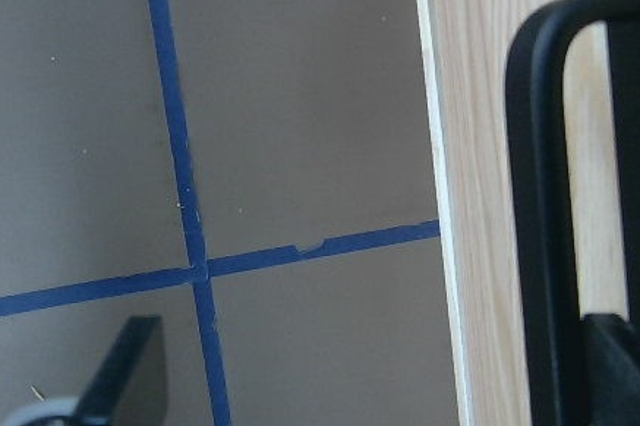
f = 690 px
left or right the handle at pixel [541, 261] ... Right
